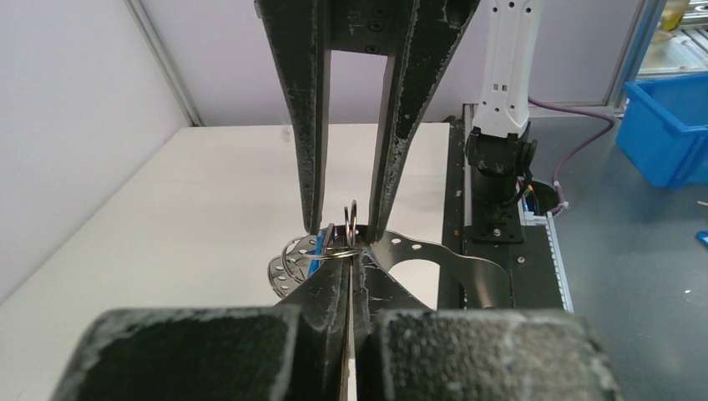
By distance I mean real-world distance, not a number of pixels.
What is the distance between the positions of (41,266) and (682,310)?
3.227 feet

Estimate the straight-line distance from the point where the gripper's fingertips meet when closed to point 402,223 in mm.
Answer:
449

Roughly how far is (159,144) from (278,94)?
328 millimetres

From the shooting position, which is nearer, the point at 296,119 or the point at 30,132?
the point at 296,119

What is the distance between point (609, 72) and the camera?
28.15 inches

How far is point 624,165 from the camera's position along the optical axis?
1.981 feet

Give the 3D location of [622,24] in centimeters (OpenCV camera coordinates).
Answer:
(49.3, -32.7, 65.7)

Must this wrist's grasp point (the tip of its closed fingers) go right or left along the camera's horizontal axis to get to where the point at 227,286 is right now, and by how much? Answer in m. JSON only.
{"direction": "left", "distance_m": 0.196}

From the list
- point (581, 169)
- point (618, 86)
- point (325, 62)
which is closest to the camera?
point (325, 62)

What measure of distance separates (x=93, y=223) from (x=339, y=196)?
0.502 metres

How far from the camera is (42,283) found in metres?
0.614

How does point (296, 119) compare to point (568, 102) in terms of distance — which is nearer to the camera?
point (296, 119)

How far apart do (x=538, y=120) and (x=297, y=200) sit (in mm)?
515

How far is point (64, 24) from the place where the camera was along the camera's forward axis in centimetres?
67.3

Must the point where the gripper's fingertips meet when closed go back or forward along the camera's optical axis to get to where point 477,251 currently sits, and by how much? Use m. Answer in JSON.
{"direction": "forward", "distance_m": 0.372}

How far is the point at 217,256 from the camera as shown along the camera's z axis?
59.8 centimetres

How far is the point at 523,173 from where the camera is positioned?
1.644ft

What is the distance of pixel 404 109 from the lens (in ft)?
0.352

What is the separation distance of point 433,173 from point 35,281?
0.733 metres

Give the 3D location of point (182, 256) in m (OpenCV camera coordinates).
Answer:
(-0.297, 0.094, 0.611)

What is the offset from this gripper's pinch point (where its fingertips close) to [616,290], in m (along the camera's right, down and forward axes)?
(0.330, 0.094, 0.298)

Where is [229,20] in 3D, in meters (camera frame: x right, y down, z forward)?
(-0.285, -0.407, 0.800)

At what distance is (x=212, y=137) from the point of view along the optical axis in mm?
900

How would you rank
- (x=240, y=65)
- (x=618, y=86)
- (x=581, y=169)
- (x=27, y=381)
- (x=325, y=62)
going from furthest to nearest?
1. (x=240, y=65)
2. (x=618, y=86)
3. (x=581, y=169)
4. (x=27, y=381)
5. (x=325, y=62)

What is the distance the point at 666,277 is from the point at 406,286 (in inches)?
12.90

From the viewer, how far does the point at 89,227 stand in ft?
2.322

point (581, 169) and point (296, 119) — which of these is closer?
point (296, 119)
